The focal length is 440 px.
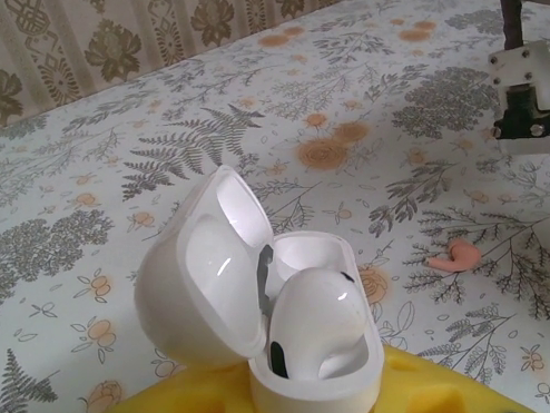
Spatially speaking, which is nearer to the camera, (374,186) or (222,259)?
(222,259)

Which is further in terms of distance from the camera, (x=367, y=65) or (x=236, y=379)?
(x=367, y=65)

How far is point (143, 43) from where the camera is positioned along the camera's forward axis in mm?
546

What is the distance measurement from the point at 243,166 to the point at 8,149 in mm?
231

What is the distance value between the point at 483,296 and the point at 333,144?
18.5cm

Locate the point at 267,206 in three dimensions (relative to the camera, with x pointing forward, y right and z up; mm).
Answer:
(324, -5, 0)

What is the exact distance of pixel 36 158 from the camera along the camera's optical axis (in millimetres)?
405

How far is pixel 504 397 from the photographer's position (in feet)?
0.205

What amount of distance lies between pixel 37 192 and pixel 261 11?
41.8cm

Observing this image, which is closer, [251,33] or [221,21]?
[221,21]

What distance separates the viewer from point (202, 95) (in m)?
0.470

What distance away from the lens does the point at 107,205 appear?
34.4 cm

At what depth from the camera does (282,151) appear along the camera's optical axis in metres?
0.376

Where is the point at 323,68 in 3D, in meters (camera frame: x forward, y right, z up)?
(0.496, 0.056, 0.158)

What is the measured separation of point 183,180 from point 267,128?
0.098 m

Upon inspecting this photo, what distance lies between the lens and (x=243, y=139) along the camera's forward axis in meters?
0.397

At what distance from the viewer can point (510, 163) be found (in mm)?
335

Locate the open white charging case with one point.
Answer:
[206,286]
